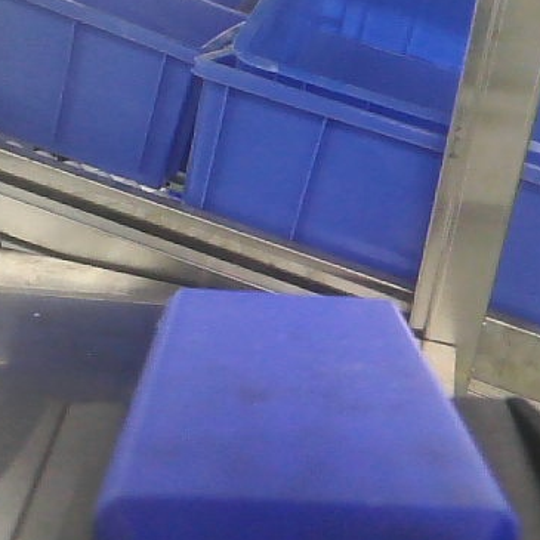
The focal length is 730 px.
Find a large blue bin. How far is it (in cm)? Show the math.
Pixel: (298, 483)
Edges: (113, 460), (481, 460)
Apparent size = 481 - 113 = 368 px
Physical size: about 3.9 cm
Distance from the camera = focal length * physical size / apparent size = 730 * 3.9 / 368 = 7.7 cm
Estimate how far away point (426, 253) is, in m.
0.646
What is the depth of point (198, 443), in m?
0.080
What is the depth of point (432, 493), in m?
0.074
